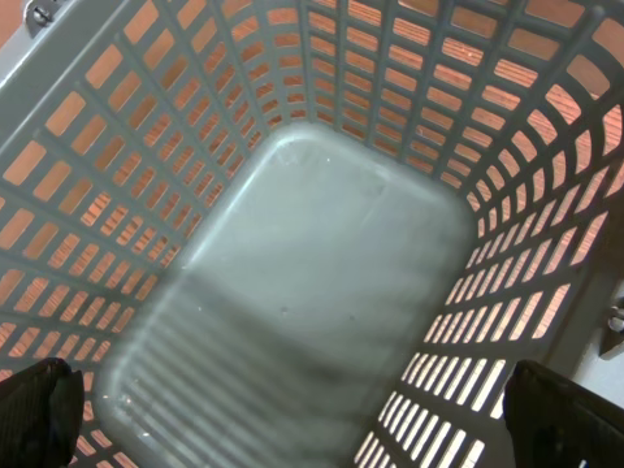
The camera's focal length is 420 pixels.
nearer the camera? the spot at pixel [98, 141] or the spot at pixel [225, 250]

the spot at pixel [98, 141]

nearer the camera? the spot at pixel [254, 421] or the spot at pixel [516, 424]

the spot at pixel [516, 424]

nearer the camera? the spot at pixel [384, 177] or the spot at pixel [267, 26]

the spot at pixel [267, 26]

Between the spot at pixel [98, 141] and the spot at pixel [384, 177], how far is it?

233 mm

